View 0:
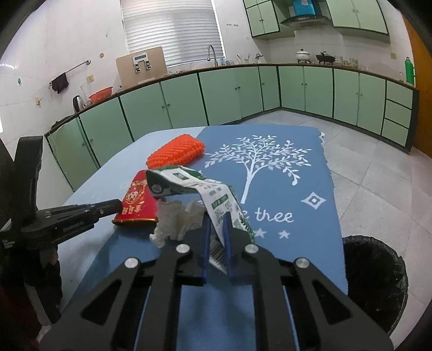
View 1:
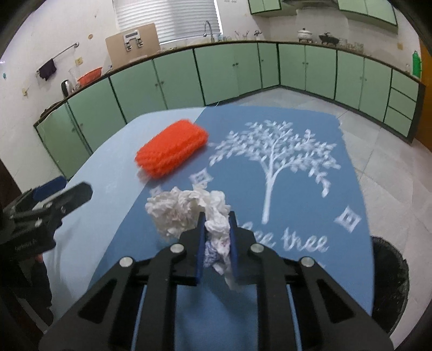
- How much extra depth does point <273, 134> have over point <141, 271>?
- Approx. 0.20 m.
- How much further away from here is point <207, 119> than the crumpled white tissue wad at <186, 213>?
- Approx. 0.24 m.
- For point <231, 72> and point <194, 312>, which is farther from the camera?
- Point <231, 72>.
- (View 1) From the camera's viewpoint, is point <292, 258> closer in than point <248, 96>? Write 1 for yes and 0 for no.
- 1
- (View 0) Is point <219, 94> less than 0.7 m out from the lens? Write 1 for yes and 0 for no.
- 0
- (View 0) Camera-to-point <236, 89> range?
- Approx. 1.85 m.
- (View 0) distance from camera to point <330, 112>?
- Approx. 1.67 m.
